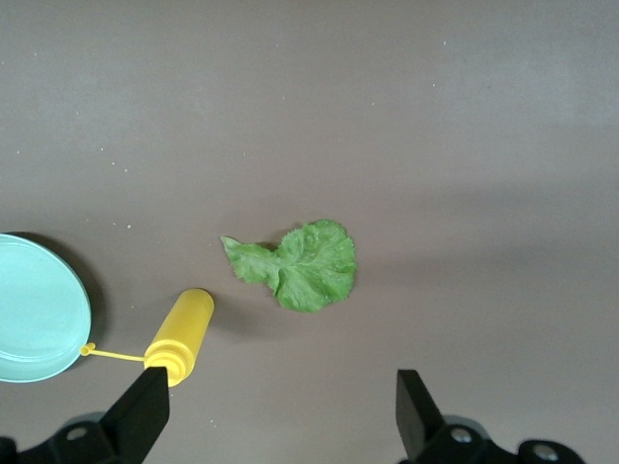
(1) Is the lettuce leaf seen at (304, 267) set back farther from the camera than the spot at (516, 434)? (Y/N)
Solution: N.
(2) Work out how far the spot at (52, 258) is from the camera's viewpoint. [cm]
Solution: It's about 48.0 cm away.
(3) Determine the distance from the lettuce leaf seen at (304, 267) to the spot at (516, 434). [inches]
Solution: ~16.1 in
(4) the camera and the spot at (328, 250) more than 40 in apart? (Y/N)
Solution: N.
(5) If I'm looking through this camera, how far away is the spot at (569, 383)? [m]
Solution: Looks like 0.545 m.
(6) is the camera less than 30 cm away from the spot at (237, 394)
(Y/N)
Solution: N.
